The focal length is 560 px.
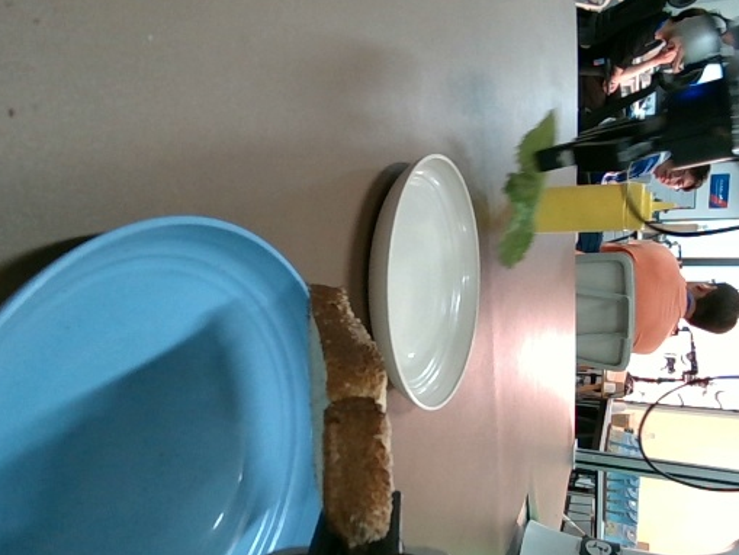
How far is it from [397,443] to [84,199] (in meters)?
0.31

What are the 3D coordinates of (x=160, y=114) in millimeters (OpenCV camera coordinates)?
(-83, -65, 233)

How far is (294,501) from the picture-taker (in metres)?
0.28

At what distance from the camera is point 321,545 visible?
12.6 cm

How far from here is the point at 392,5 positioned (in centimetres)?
42.5

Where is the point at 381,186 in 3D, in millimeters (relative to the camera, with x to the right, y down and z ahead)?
(9, -65, 413)

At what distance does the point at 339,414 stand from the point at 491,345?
1.938 ft

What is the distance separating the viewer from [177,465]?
0.23 m

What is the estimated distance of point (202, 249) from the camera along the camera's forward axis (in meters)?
0.24

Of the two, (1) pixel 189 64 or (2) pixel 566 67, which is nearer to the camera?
(1) pixel 189 64

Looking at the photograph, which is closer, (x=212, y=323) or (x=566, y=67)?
(x=212, y=323)

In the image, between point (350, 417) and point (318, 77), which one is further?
point (318, 77)

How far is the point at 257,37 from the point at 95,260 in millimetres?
154

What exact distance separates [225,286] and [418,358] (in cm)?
24.9

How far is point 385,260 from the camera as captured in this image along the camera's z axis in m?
0.38

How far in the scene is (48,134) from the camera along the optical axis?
0.631ft

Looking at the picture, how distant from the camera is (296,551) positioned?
13.5 cm

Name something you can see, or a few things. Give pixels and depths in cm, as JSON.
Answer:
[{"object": "cream-white plate", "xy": [426, 282], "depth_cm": 48.0}, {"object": "blue plate", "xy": [103, 435], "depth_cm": 19.9}, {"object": "light-brown toast slice", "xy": [354, 420], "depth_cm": 12.7}]
